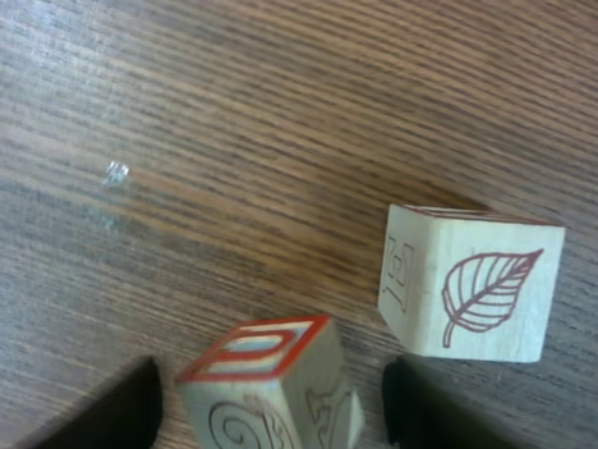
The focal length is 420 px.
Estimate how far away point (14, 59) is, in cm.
10.9
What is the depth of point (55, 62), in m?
0.109
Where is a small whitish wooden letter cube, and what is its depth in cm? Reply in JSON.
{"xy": [472, 260], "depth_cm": 8.5}
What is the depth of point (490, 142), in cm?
11.3
